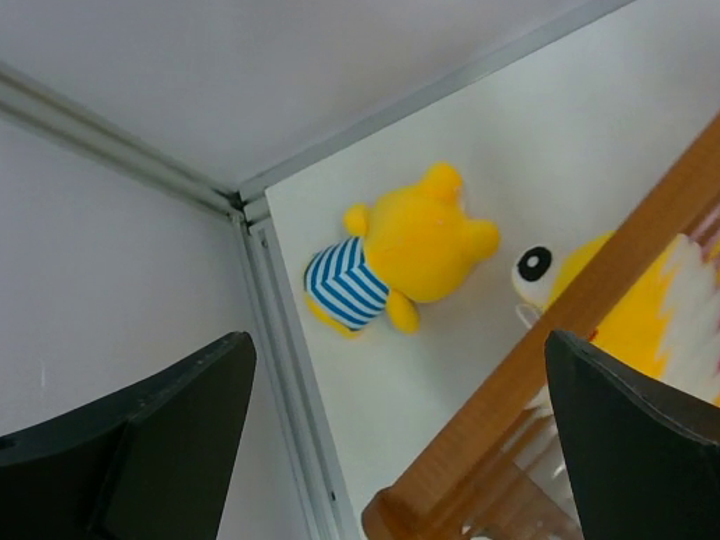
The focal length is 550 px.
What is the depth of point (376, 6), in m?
0.498
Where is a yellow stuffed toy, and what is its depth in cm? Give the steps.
Pixel: (412, 250)
Edge pixels: (328, 324), (461, 191)
Size in pixels = √((461 - 328)² + (324 - 191)²) = 188 px
True size ≈ 17.9 cm
Distance from the camera = focal length · true size / size in pixels = 550 · 17.9 / 188 = 52.4 cm
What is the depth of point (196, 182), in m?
0.644
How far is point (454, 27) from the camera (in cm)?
55.2
